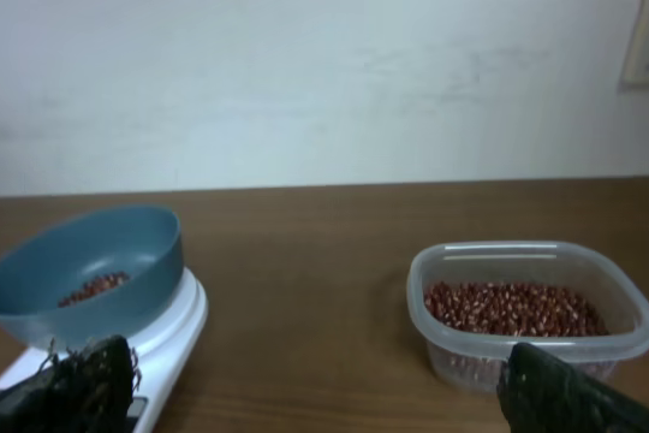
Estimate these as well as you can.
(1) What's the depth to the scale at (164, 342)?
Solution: 34.2 cm
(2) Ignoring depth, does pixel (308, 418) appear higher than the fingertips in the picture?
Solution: No
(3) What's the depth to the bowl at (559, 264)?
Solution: 33.2 cm
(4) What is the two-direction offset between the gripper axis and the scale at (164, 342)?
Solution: Left 14.1 cm and down 17.2 cm
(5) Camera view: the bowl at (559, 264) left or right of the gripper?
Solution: Right
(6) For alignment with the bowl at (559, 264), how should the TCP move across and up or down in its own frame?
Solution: Right 20.2 cm and down 10.4 cm
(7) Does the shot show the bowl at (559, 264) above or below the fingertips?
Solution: Above
